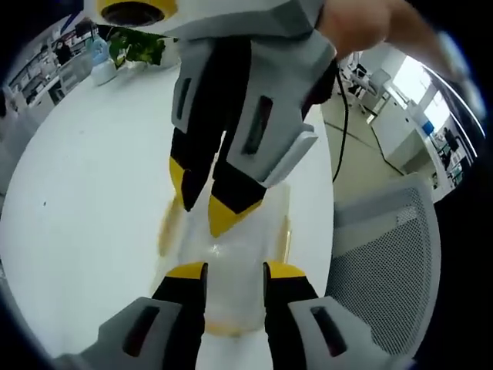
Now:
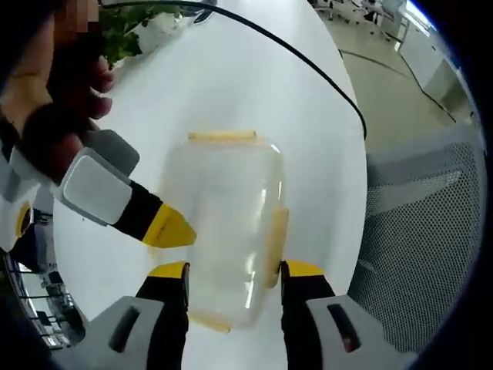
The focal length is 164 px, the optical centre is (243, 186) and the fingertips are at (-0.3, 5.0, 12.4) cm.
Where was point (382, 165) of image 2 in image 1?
[347, 209]
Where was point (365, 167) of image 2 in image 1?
[333, 211]
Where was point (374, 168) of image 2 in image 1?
[340, 213]
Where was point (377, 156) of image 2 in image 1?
[344, 203]
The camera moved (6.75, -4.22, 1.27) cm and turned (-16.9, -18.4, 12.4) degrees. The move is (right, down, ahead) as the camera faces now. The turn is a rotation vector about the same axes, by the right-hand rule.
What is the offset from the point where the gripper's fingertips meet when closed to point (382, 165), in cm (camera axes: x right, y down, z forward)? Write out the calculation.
In image 1: (347, 209)
Lens distortion: too large to triangulate
Depth ≈ 15.1 cm
Right of the camera ≈ 17.8 cm
Down from the camera ≈ -2.7 cm
From the fingertips = (right, down, depth) − fingertips = (17.8, -2.7, 15.1) − (-0.3, 5.0, 12.4) = (18.1, -7.7, 2.7) cm
Between the fingers? no
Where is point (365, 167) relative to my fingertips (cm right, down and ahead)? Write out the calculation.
In image 1: (333, 211)
Lens distortion: too large to triangulate
Depth ≈ 16.8 cm
Right of the camera ≈ 15.9 cm
Down from the camera ≈ -2.4 cm
From the fingertips = (right, down, depth) − fingertips = (15.9, -2.4, 16.8) − (-0.3, 5.0, 12.4) = (16.2, -7.4, 4.4) cm
Between the fingers? no
